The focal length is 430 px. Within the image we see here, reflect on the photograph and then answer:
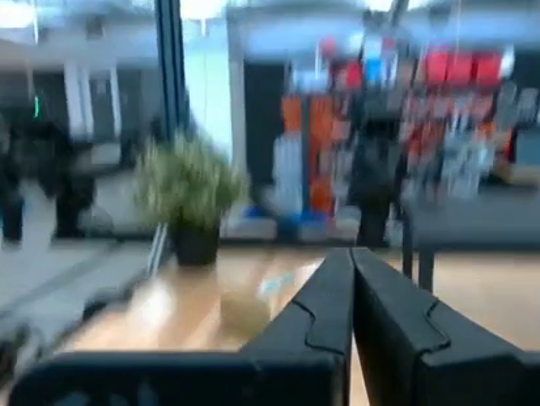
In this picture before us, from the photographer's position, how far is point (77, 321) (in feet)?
1.834

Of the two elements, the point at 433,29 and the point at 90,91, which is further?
the point at 90,91

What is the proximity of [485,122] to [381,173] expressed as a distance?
1.969m

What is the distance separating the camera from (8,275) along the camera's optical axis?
9.835 feet

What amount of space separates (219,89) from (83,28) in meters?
1.264

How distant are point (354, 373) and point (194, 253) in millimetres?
361

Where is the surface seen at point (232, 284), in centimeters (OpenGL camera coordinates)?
(-5.6, -12.3, -64.8)

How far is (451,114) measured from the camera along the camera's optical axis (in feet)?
7.201

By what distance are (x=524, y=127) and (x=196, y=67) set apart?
272.1 centimetres

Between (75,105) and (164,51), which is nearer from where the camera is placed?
(164,51)

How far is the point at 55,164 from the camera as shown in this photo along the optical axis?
2.763ft

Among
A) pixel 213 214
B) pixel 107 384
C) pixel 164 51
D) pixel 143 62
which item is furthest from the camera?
pixel 143 62

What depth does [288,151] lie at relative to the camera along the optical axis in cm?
296.2

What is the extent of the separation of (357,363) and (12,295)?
110.47 inches

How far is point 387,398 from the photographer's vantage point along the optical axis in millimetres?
70

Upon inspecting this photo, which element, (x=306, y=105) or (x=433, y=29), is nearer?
(x=306, y=105)

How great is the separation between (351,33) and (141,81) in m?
1.876

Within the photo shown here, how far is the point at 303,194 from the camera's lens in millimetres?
2985

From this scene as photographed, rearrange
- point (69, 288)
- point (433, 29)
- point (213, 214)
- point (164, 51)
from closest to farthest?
point (213, 214)
point (164, 51)
point (69, 288)
point (433, 29)

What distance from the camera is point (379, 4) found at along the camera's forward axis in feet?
11.042

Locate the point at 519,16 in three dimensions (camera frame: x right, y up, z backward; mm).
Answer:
(2070, 1547, -3261)

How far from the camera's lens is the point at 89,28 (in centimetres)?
371.7

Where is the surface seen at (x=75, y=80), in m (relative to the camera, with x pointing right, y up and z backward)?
(-1.716, 1.088, -3.848)
